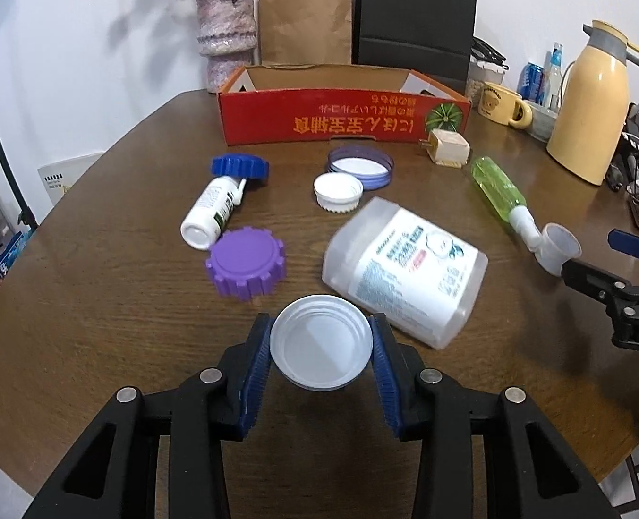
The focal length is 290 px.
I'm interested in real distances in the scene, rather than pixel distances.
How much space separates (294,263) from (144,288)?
110 mm

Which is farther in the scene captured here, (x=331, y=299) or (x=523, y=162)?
(x=523, y=162)

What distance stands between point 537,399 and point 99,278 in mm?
319

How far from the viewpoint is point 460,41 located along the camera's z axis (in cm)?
43.5

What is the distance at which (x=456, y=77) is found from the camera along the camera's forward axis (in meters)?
0.50

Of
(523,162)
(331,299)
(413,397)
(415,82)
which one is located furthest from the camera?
(415,82)

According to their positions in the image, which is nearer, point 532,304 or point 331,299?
point 331,299

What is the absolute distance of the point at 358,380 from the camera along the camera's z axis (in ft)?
0.47

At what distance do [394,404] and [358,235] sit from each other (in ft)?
0.32

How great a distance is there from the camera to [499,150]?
14.79 inches

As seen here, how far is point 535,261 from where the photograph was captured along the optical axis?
0.679 feet

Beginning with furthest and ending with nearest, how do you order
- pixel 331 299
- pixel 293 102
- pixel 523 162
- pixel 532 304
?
pixel 523 162, pixel 293 102, pixel 532 304, pixel 331 299

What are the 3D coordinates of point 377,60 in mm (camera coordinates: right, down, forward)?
(119, -407, 487)

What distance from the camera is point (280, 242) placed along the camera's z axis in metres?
0.19

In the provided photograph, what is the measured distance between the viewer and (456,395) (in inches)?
2.68

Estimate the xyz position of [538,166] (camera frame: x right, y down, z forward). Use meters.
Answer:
(0.355, -0.144, 0.354)

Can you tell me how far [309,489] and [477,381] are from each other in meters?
0.11

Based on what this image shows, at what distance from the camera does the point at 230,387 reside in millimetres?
76

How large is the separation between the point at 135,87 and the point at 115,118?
0.420ft

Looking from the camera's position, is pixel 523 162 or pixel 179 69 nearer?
pixel 523 162

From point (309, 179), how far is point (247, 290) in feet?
0.48

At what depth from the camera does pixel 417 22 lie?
420 mm

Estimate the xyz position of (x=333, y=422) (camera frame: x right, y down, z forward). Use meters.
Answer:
(0.007, 0.081, 0.128)
